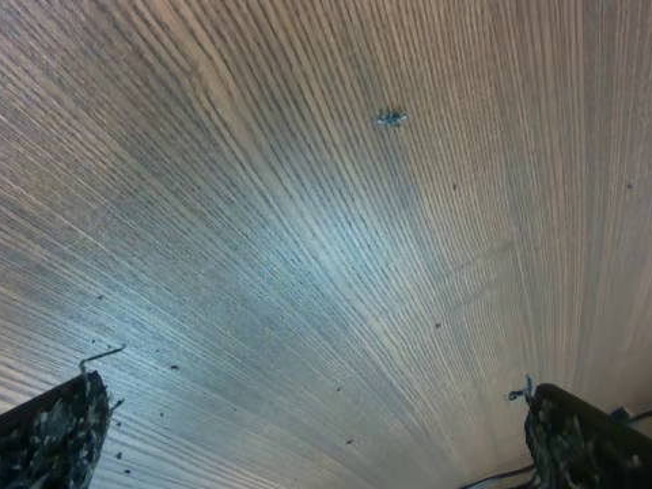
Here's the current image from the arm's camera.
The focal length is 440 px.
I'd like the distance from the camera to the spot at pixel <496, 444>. The depth of the spot at pixel <496, 444> is 19.9 in.
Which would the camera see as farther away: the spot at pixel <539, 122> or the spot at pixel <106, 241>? Between the spot at pixel <539, 122> and the spot at pixel <106, 241>, the object deeper in the scene is the spot at pixel <539, 122>.
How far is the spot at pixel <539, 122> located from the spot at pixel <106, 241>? The spot at pixel <106, 241> lies at a distance from the spot at pixel <539, 122> of about 7.2 in.
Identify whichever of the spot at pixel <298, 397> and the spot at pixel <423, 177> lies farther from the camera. Of the spot at pixel <298, 397> and the spot at pixel <423, 177>, the one with the larger depth is the spot at pixel <298, 397>.
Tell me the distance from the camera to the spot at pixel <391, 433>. The distance from the camera to the spot at pixel <391, 433> is 14.4 in.
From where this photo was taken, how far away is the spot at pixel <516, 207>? The depth at the spot at pixel <516, 207> is 8.9 in.
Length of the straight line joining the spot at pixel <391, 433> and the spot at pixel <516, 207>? distance from the spot at pixel <391, 433> to the spot at pixel <516, 207> is roughly 9.1 in
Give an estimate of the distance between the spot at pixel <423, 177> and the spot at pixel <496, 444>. The real-world distance between the spot at pixel <423, 177> and the spot at pixel <496, 444> is approximately 17.2 in.
